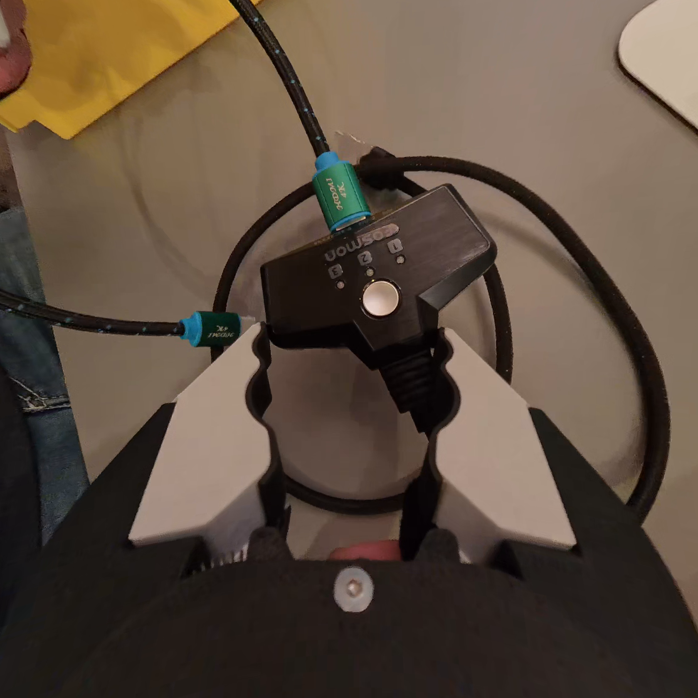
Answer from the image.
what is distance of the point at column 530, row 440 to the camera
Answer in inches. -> 3.1 inches.
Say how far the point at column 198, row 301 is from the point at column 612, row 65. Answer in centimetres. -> roughly 29.0 centimetres
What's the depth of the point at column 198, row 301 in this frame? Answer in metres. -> It's about 0.229 metres away.
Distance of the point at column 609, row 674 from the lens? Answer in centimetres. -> Depth: 4.0 centimetres.
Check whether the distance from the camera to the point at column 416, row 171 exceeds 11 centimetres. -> Yes.
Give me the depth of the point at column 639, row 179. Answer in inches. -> Its depth is about 7.1 inches.
